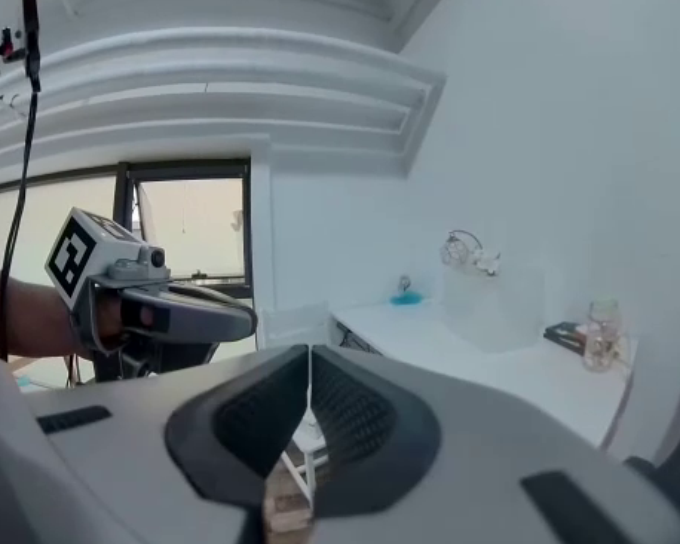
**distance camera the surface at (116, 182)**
The surface at (116, 182) sits about 967 mm away.

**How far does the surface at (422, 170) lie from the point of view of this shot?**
About 1298 mm.

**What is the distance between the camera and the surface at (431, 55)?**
952 mm from the camera.

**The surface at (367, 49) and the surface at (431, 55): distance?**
It comes to 531 mm.

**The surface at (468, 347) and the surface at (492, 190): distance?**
Best guess: 681 mm.

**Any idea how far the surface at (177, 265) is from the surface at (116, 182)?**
About 726 mm, straight-line.

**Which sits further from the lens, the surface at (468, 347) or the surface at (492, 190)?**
The surface at (492, 190) is the more distant one.

